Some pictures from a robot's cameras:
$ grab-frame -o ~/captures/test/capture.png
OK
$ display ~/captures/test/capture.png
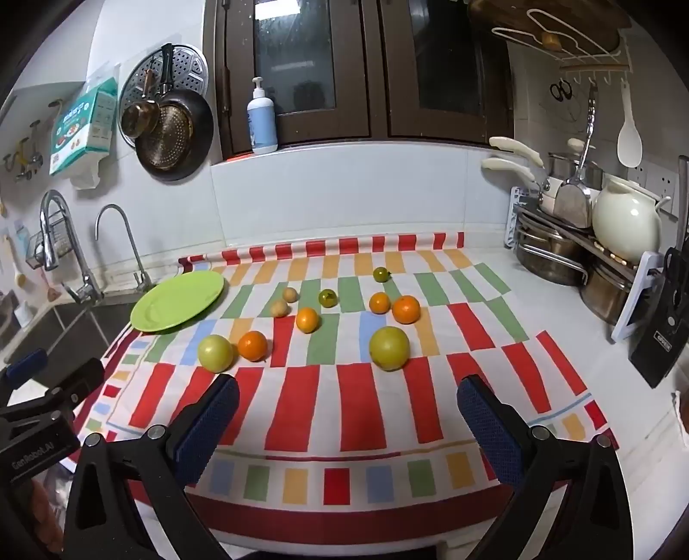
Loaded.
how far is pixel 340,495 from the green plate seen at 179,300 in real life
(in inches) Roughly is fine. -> approx. 19 in
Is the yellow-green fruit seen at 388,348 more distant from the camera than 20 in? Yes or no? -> no
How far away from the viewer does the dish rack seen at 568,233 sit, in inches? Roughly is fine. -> approx. 15 in
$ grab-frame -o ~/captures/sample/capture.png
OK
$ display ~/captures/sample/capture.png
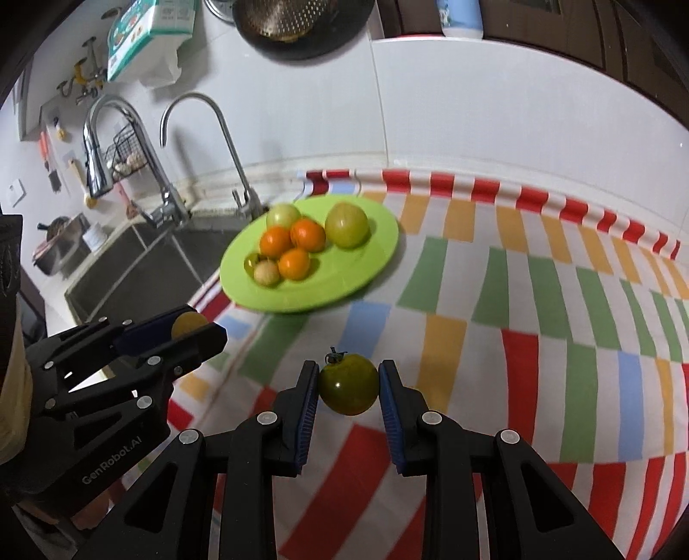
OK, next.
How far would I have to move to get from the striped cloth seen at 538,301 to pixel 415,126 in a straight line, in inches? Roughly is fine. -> approx. 11 in
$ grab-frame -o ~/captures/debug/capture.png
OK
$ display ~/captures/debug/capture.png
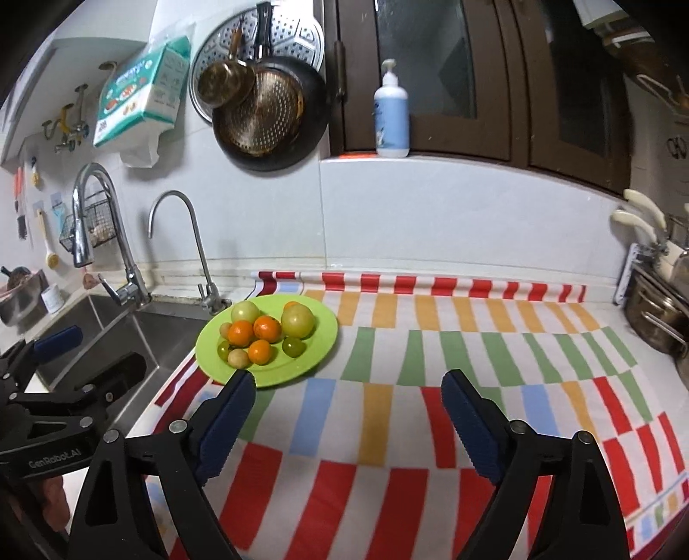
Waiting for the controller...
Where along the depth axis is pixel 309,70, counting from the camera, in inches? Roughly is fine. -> approx. 12 in
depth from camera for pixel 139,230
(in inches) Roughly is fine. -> approx. 22 in
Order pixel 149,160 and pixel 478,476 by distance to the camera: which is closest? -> pixel 478,476
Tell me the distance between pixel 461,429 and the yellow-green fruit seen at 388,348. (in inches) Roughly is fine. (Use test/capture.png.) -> approx. 5 in
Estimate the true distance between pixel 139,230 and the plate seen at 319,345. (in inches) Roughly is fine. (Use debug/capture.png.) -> approx. 25 in
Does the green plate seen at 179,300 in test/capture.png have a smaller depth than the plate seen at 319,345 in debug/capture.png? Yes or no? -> no
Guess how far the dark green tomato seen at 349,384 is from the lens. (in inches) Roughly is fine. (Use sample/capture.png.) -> approx. 4 in
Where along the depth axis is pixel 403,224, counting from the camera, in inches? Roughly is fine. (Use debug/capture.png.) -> approx. 18 in
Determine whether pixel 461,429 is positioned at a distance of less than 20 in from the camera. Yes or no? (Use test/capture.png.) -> yes
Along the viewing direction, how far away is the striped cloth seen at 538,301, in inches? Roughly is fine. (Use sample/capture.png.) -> approx. 8 in
